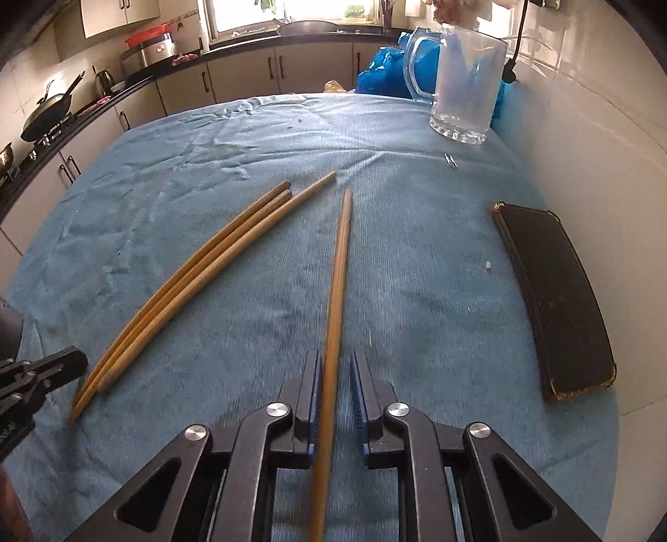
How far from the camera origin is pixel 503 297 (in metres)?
0.147

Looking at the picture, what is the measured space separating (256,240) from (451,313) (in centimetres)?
13.3

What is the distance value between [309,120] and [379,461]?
13.52 inches

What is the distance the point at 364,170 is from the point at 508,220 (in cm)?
13.0

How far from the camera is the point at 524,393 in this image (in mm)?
110

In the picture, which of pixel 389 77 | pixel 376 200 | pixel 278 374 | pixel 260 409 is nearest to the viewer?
pixel 260 409

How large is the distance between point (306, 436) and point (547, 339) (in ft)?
0.494

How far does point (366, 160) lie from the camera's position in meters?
0.232

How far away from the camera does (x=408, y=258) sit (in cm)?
16.4

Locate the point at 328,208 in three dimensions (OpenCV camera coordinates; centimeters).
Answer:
(-0.4, -4.6, 19.2)

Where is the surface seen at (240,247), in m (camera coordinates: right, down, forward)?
(-0.061, -0.016, 0.168)

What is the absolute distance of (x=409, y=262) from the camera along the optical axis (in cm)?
16.2

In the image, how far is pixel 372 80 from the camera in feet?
1.683

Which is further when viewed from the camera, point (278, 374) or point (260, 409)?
point (278, 374)

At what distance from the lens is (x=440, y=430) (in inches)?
2.79

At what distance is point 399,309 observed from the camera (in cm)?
14.4

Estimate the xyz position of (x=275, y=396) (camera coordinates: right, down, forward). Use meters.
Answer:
(-0.028, 0.060, 0.116)

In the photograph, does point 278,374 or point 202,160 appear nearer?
point 278,374

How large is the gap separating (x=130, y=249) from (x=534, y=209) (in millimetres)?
356

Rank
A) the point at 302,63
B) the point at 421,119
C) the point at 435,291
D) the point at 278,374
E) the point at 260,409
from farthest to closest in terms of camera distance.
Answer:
the point at 302,63 → the point at 421,119 → the point at 435,291 → the point at 278,374 → the point at 260,409

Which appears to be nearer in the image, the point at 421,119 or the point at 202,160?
the point at 202,160

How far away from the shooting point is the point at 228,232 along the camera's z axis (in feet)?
0.576

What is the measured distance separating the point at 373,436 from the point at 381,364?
56 mm
